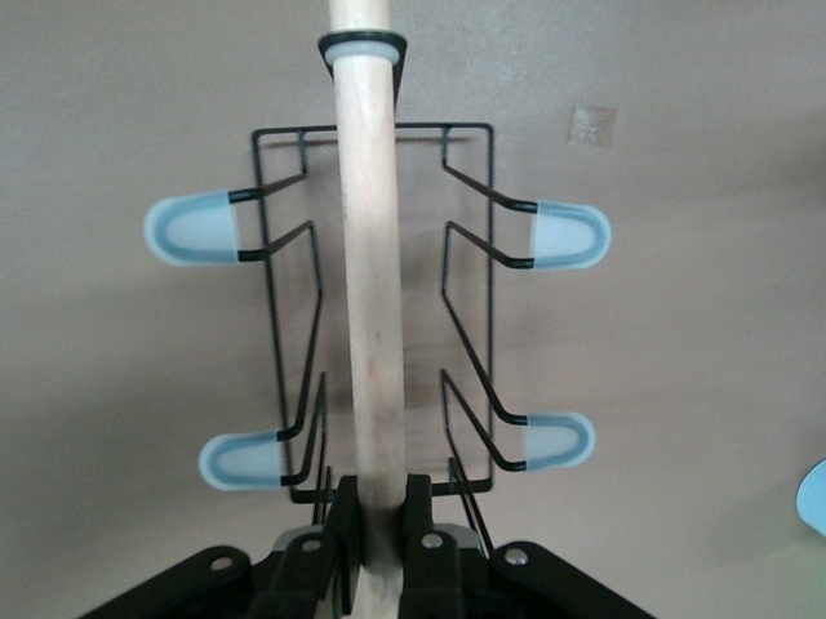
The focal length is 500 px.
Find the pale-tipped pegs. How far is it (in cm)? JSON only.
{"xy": [194, 231], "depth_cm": 13.5}
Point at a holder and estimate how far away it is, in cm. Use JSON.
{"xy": [364, 52], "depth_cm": 11.4}
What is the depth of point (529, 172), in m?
0.32
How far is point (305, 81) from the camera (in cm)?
29.2
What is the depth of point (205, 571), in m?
0.11
